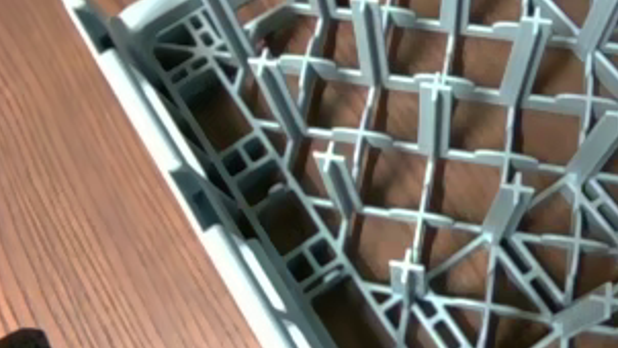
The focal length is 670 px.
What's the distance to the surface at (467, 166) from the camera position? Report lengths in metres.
About 0.347 m.

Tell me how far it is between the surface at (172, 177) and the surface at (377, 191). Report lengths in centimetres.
About 12.1 cm.

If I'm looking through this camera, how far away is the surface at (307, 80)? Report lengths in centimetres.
About 36.8 cm.

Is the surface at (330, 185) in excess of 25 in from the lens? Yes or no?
No.

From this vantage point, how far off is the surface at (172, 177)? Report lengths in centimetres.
About 27.1 cm.

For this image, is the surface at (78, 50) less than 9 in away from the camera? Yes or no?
No.

